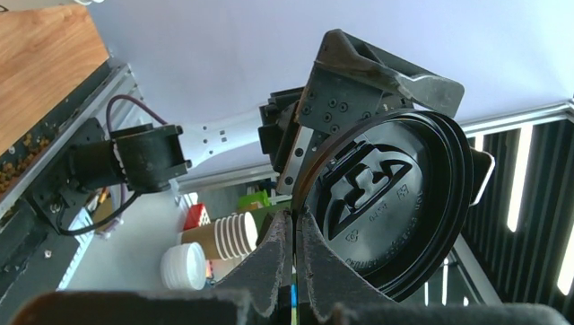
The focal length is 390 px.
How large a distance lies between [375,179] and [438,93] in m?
0.107

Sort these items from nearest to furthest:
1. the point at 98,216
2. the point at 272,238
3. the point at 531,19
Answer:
the point at 272,238 < the point at 98,216 < the point at 531,19

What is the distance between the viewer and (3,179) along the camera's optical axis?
0.432m

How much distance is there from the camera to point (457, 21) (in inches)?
29.94

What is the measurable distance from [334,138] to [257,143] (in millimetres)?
743

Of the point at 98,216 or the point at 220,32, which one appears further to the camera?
the point at 220,32

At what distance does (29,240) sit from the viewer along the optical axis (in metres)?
0.430

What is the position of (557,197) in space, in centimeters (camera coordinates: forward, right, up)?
(270.2, 194.6, -24.8)

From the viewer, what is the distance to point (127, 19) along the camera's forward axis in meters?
0.729

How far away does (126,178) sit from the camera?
50.1 cm

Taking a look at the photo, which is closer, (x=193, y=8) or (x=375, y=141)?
(x=375, y=141)

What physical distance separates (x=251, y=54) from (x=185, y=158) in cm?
34.2

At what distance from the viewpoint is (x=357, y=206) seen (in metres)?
0.168

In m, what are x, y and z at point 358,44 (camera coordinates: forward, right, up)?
(0.234, 0.043, 0.071)

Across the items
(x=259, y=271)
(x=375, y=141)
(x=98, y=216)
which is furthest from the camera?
(x=98, y=216)

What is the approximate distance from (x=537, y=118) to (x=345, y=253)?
0.905 metres

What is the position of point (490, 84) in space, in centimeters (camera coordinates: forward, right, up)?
(83.6, 44.6, 17.0)

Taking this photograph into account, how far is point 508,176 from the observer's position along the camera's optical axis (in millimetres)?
3115

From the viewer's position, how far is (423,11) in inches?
29.44

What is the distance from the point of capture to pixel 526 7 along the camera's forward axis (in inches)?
29.52

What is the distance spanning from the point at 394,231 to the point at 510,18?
0.772 meters

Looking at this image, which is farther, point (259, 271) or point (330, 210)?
point (330, 210)

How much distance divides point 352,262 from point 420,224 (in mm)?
39
